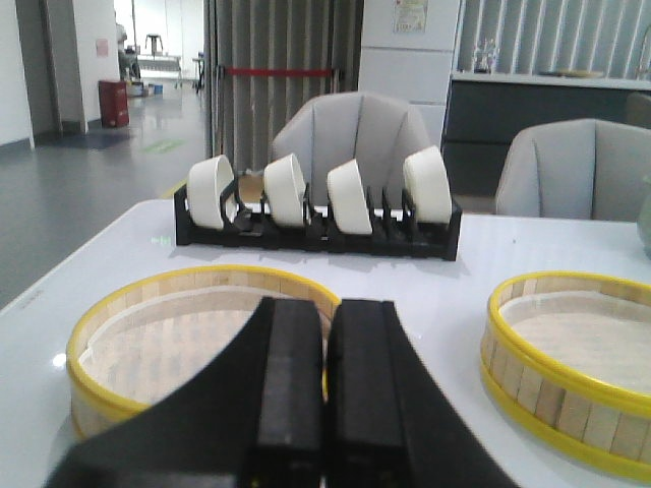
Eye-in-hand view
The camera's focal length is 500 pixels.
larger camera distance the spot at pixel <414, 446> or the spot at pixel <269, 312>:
the spot at pixel <269, 312>
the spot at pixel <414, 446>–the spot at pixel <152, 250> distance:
680 mm
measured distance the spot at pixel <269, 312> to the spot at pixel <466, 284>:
583 mm
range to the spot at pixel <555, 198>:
1104 mm
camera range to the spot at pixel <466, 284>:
651 mm
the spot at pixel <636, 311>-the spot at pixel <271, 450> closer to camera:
the spot at pixel <271, 450>
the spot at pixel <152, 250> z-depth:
701 mm
